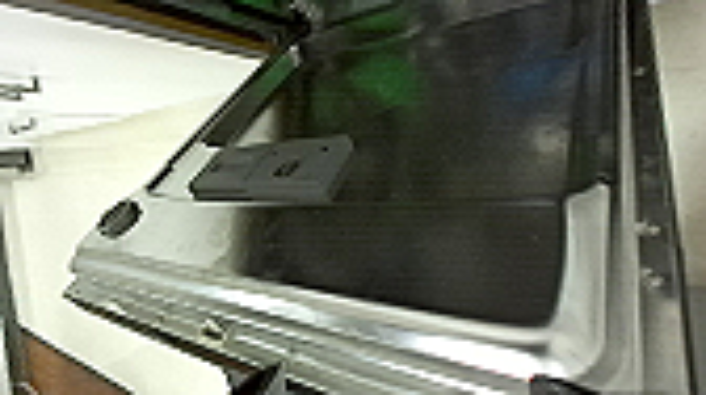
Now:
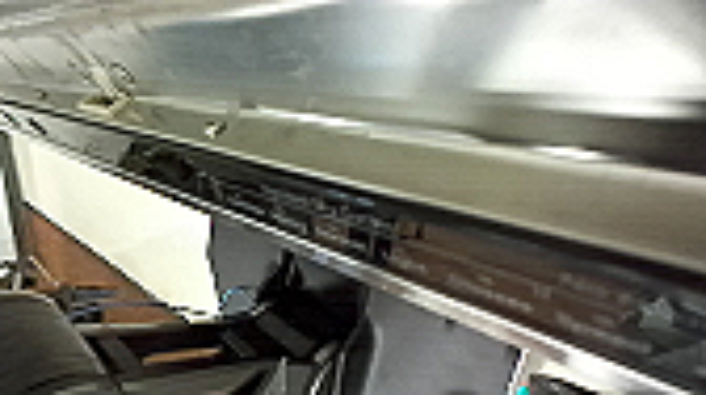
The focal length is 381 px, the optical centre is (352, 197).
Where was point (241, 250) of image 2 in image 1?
hidden
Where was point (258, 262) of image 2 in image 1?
hidden
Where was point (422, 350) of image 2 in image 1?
out of view
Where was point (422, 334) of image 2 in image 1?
out of view
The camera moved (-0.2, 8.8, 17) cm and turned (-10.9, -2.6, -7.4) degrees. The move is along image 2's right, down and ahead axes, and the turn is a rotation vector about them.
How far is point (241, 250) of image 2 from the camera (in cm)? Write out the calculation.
Match in image 1: hidden, so can't triangulate
Depth ≈ 77.3 cm
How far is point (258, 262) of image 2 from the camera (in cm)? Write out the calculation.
Match in image 1: hidden, so can't triangulate
Depth ≈ 74.3 cm
